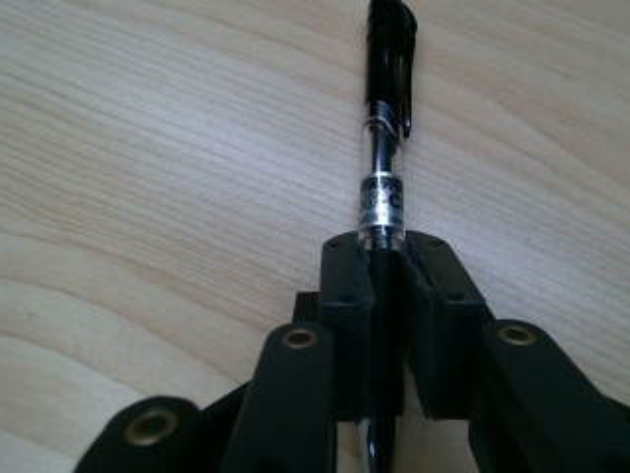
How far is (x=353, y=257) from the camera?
0.087 meters

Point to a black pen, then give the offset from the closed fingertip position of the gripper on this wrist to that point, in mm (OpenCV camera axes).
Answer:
[382,127], offset (0, -33, -8)

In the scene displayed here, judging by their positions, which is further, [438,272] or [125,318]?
[125,318]

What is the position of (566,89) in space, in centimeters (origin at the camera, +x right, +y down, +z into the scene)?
(8.3, -4.9, 13.5)

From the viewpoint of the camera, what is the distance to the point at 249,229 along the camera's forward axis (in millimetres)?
121

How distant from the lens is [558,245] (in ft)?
0.384

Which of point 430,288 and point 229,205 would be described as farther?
point 229,205

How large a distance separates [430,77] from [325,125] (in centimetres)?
3.9

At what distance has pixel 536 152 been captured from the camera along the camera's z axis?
127mm

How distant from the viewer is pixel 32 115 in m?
0.136

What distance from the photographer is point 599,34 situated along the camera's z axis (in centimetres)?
14.3

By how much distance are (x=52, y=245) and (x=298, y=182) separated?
0.069 meters

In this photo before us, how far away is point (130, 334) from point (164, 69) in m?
0.084

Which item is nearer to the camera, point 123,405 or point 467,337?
point 467,337

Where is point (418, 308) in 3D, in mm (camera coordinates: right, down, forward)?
(19, 13, 79)

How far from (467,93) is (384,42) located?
0.120 ft

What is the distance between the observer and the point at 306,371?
6.1cm

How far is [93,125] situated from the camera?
134 mm
